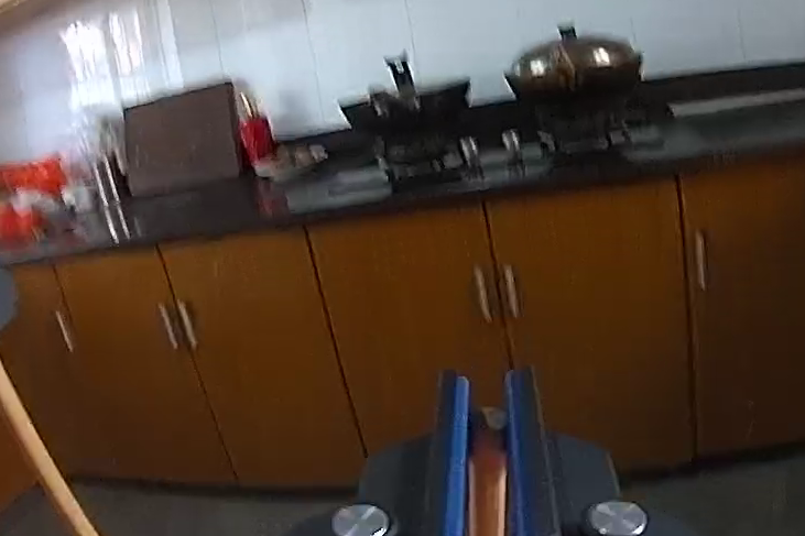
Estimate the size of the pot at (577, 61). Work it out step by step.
Real span ≈ 28.2 cm
Edge pixels: (511, 65), (641, 54)
Span in the image = sqrt((641 - 511)^2 + (65 - 54)^2) = 130 px
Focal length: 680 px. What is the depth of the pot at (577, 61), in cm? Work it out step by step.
Distance from the camera = focal length * real span / span in the image = 680 * 28.2 / 130 = 147.5 cm
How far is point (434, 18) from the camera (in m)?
1.738
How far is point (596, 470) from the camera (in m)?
0.093
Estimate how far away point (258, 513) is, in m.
1.507
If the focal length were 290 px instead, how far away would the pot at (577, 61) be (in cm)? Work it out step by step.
Distance from the camera = focal length * real span / span in the image = 290 * 28.2 / 130 = 62.9 cm
